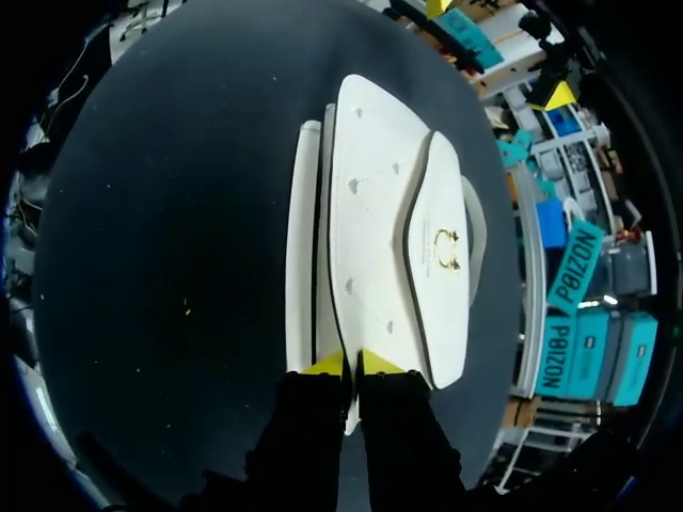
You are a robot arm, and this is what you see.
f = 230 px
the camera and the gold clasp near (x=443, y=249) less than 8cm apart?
no

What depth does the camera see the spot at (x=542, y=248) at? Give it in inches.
Roughly 26.1in from the viewpoint.

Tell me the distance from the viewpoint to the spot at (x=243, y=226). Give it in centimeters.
That's 12.2cm.

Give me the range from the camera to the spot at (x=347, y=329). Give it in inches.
That's 3.8in.

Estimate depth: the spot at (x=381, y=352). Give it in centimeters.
Approximately 11.0cm.

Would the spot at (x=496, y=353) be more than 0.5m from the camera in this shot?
no

